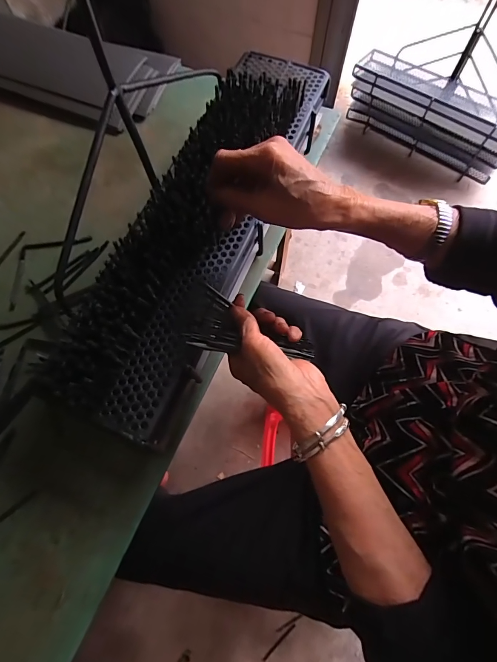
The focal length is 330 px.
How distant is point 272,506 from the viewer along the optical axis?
0.485 m

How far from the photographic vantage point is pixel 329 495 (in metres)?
0.273

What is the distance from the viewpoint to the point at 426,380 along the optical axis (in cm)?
37.1

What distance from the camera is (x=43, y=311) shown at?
1.586ft

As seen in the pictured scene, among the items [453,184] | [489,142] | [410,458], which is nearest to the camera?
[410,458]

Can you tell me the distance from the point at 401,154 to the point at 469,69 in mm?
328

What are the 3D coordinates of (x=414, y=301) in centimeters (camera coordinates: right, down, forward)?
(56.7, -10.2, 114.0)

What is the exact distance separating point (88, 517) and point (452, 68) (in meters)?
1.692

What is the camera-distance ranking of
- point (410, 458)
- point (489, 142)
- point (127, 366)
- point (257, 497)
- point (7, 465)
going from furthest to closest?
1. point (489, 142)
2. point (257, 497)
3. point (7, 465)
4. point (127, 366)
5. point (410, 458)

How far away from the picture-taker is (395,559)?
25.6 cm

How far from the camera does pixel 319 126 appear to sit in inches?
23.38

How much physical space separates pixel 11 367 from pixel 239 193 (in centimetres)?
38.4

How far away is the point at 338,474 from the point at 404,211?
0.829 ft

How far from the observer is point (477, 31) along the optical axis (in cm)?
104.4

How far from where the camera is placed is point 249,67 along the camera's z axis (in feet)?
1.777

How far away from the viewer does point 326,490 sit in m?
0.274

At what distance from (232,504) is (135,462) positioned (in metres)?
0.170

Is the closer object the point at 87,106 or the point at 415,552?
the point at 415,552

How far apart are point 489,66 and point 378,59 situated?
0.374 meters

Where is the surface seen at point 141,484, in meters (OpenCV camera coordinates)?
(-0.129, 0.186, 0.405)

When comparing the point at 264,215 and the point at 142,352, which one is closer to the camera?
the point at 264,215

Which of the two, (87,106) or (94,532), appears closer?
(94,532)

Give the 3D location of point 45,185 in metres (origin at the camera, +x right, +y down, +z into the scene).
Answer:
(-0.348, -0.250, 0.572)
